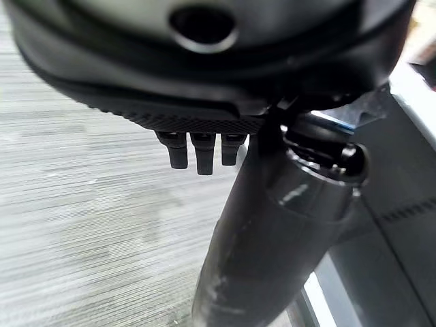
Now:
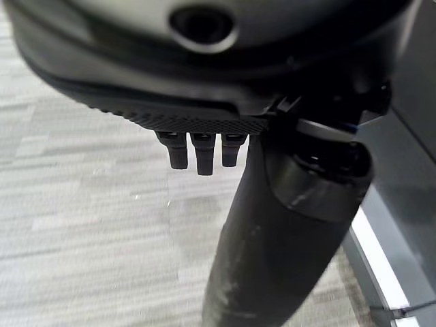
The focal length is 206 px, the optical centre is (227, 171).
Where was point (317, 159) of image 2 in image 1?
on the gripper
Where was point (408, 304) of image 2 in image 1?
hidden
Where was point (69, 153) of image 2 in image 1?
out of view
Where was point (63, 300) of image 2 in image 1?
out of view
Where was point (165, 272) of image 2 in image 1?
[86, 247]
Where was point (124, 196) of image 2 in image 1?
[27, 175]
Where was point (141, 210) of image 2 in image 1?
[51, 188]
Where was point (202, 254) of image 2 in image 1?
[126, 226]
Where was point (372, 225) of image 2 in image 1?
hidden
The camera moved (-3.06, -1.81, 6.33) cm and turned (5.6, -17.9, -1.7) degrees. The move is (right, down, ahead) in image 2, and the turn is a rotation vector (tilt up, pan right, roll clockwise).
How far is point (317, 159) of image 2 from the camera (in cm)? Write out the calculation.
In image 1: it moves with the camera, so can't triangulate
Estimated depth: about 6.8 cm
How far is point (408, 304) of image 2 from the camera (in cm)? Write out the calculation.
In image 1: hidden, so can't triangulate
Estimated depth: about 39.5 cm
